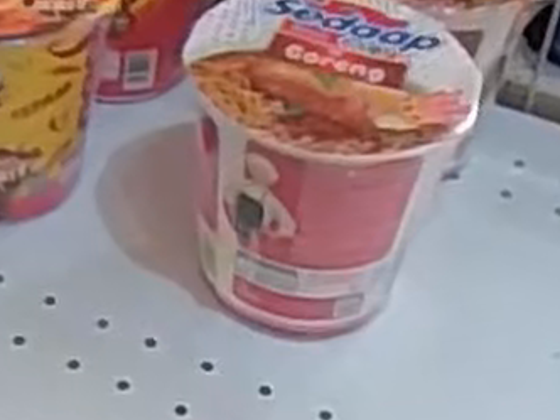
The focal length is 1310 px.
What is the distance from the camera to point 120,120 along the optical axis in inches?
24.85

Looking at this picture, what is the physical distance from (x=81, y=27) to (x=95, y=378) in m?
0.138

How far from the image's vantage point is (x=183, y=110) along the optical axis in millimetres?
645

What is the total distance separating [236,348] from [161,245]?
0.066 metres

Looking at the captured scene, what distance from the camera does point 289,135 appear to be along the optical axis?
0.467m

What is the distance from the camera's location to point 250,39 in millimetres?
509

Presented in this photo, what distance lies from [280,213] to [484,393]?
11.4 cm

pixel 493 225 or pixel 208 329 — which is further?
pixel 493 225

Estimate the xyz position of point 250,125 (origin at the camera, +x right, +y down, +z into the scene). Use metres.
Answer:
(-0.011, -0.030, 0.470)

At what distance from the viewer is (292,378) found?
1.743 feet

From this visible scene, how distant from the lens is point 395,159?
18.55 inches

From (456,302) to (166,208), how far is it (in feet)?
0.437

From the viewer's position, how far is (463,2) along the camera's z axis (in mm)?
547

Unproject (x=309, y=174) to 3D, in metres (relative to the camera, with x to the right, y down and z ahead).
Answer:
(0.010, -0.013, 0.474)

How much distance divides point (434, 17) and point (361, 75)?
0.056 m

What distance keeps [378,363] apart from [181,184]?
131 millimetres

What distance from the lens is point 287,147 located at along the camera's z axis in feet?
1.533

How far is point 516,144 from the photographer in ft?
2.164

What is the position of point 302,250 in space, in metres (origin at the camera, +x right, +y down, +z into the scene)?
(0.008, 0.015, 0.503)

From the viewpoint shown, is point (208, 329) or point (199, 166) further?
point (199, 166)
